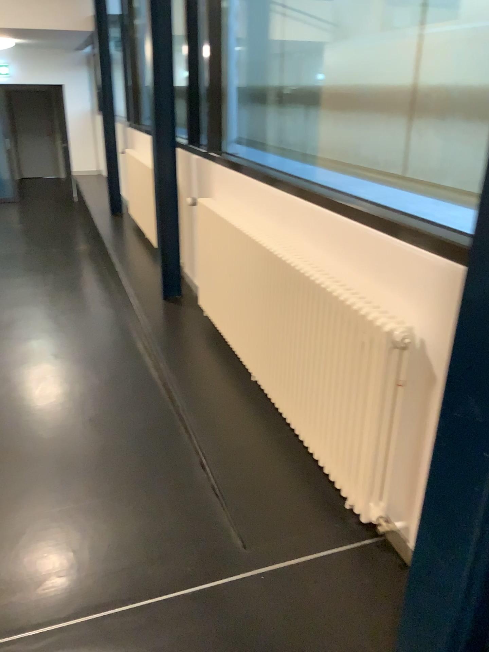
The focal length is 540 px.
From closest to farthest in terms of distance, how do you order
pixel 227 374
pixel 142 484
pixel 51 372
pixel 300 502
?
1. pixel 300 502
2. pixel 142 484
3. pixel 227 374
4. pixel 51 372

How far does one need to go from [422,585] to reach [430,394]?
0.55 m

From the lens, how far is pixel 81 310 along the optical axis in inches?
176

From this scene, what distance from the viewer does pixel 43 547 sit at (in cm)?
192

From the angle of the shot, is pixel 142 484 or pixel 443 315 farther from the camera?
pixel 142 484

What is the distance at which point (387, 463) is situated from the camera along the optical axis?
1846 millimetres

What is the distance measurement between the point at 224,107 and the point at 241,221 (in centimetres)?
144

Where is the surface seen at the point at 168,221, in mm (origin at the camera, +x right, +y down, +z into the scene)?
(-557, -719, 3994)

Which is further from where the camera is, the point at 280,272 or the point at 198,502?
the point at 280,272

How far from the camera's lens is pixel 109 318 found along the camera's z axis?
428 centimetres

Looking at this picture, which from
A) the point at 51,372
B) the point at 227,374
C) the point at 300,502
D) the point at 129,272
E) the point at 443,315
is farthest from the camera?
the point at 129,272

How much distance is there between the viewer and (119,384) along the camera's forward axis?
10.5 ft

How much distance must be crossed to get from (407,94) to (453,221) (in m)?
0.53

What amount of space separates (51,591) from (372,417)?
1.18 meters

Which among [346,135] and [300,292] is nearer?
[300,292]

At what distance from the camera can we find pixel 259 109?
128 inches

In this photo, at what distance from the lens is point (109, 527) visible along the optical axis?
2016 mm

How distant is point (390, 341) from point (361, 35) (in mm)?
1329

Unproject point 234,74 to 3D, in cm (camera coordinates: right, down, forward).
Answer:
(-6, -169, 372)

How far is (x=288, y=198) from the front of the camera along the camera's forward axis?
8.02 feet

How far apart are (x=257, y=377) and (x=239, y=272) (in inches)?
22.1

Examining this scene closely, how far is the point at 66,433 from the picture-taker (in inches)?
105

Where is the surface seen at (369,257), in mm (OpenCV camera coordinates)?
(437, -214, 1879)
